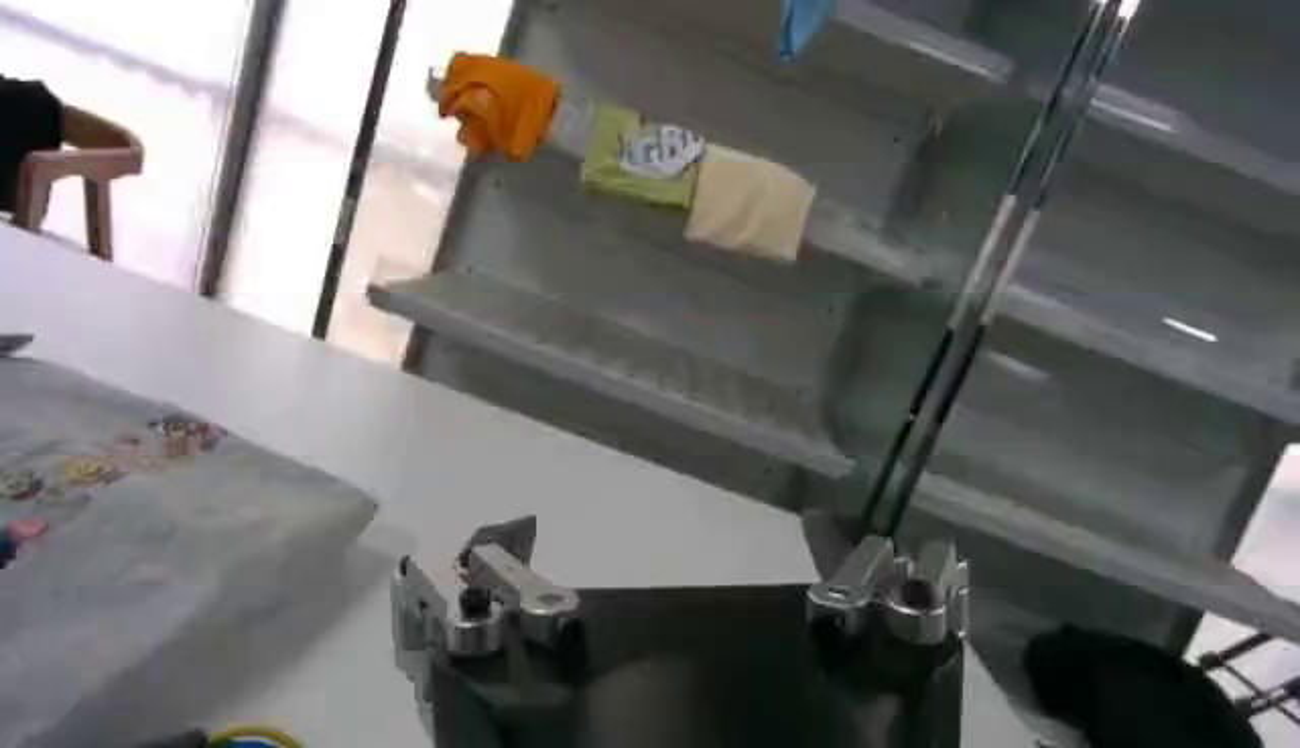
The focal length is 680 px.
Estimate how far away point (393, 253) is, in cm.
175.0
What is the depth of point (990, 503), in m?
1.264
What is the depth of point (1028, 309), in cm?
108.4
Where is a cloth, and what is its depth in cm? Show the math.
Location: (752, 206)
Endpoints: (697, 191), (805, 218)
Apparent span = sqrt((805 - 697)^2 + (218 - 191)^2) = 111 px
Actual span ≈ 18.4 cm
Depth = focal length * actual span / apparent span = 680 * 18.4 / 111 = 112.7 cm
